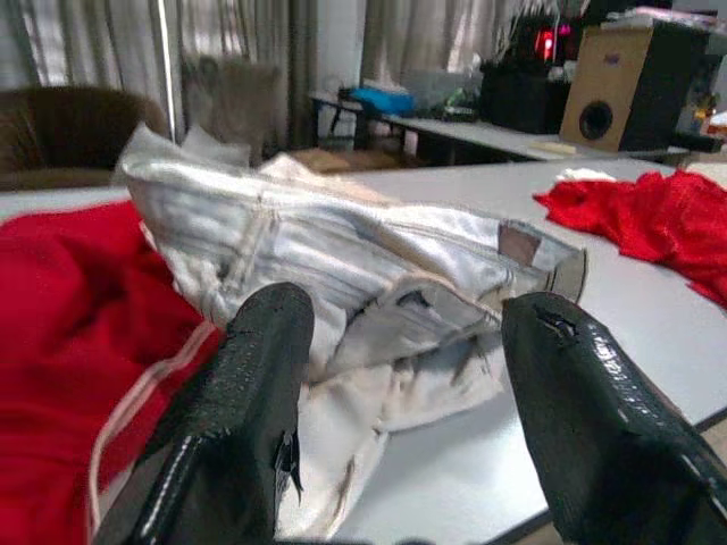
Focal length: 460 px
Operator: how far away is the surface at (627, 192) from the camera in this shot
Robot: 0.706 m.
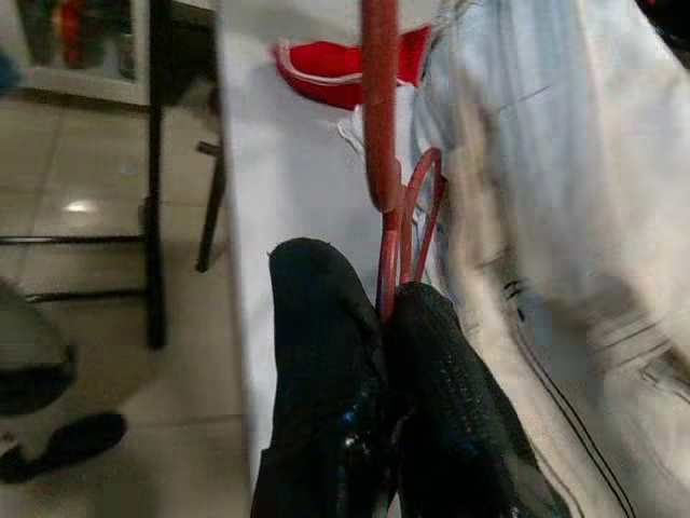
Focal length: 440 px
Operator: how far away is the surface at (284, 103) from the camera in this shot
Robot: 0.318 m.
